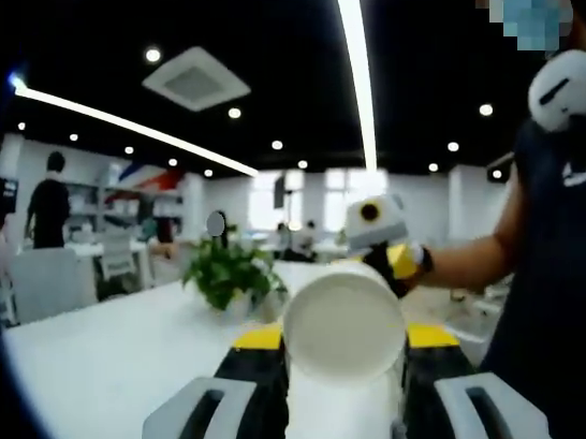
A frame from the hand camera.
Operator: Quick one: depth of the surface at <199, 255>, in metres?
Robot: The z-distance from the camera to the surface at <199, 255> is 0.806 metres.
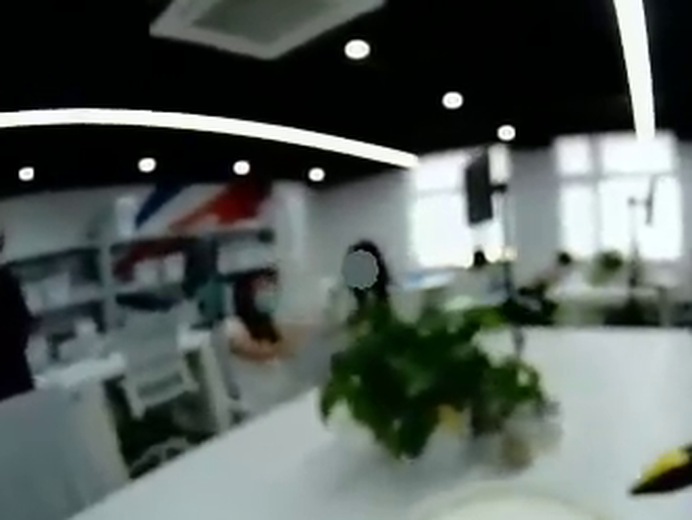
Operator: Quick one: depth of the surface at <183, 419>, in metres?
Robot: The z-distance from the camera to the surface at <183, 419> is 2.999 metres.
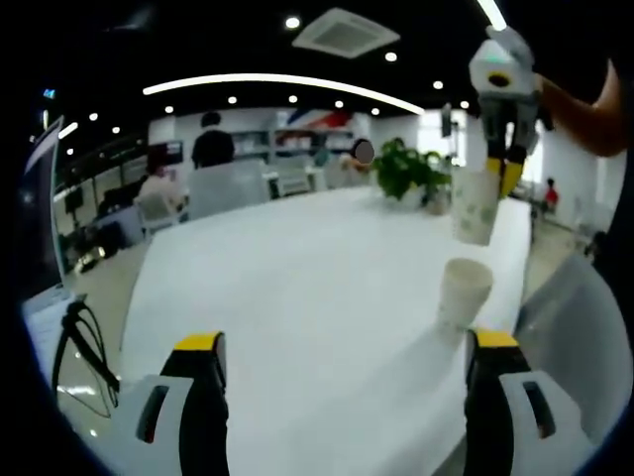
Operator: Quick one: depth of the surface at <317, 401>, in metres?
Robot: The z-distance from the camera to the surface at <317, 401> is 0.190 metres.
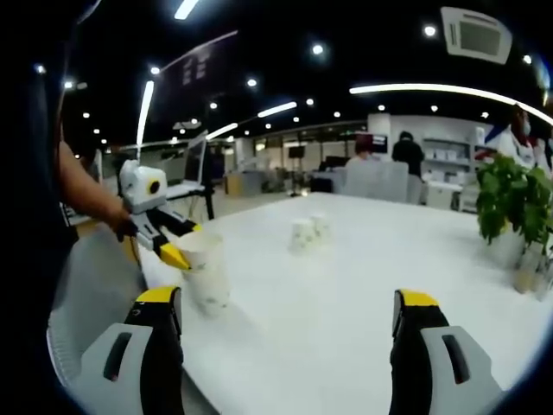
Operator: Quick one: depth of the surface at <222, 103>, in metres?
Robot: The z-distance from the camera to the surface at <222, 103> is 3.955 metres.
